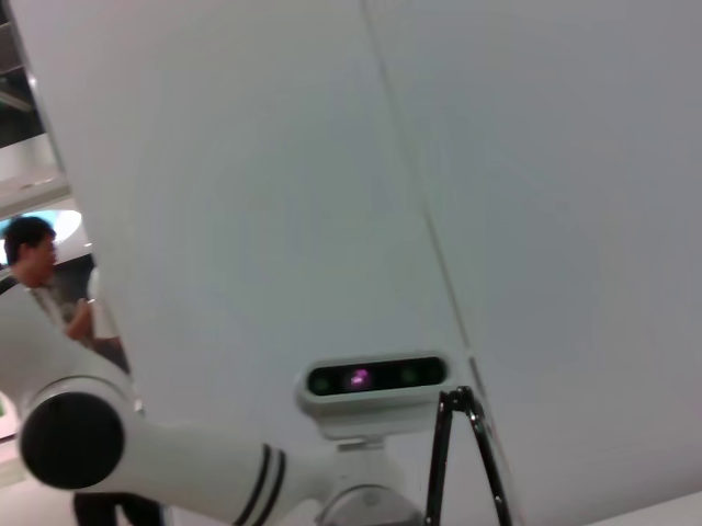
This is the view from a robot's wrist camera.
(1) How far away from the viewer does the surface at x=227, y=356 sit? Answer in a sentence.
Solution: The distance from the camera to the surface at x=227, y=356 is 81.7 centimeters.
(2) Distance from the surface at x=71, y=81 to the surface at x=81, y=196? Answer in a sentence.
Solution: A string stretched from the surface at x=81, y=196 to the surface at x=71, y=81 would measure 13.7 centimeters.
(3) What distance separates the surface at x=255, y=224 from the camera? Answer in a sentence.
Solution: The estimated depth of the surface at x=255, y=224 from the camera is 81.1 centimeters.
(4) Kindly provide the distance between the surface at x=658, y=186 and the surface at x=157, y=72. Answer in a sentence.
Solution: Between the surface at x=658, y=186 and the surface at x=157, y=72, the distance is 61.9 centimeters.
(5) How far apart are the surface at x=255, y=224 and the surface at x=507, y=96 in real space, point to point? Answer in a sentence.
Solution: The distance from the surface at x=255, y=224 to the surface at x=507, y=96 is 34.3 centimeters.
(6) Compute the depth of the surface at x=81, y=196 in camera coordinates. Answer in a sentence.
Solution: Relative to the camera, the surface at x=81, y=196 sits at a depth of 80.1 centimeters.
(7) Camera-to-surface at x=157, y=72 range? Answer in a sentence.
Solution: The surface at x=157, y=72 appears at a camera distance of 80.0 centimeters.
